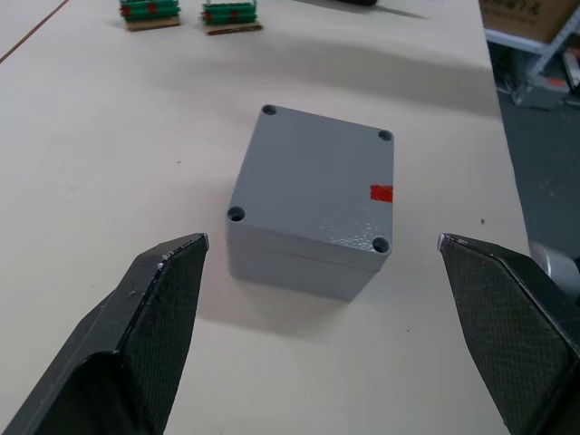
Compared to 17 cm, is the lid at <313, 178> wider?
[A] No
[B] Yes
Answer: [A] No
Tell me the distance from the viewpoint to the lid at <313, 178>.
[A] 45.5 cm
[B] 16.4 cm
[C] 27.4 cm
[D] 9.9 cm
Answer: [B] 16.4 cm
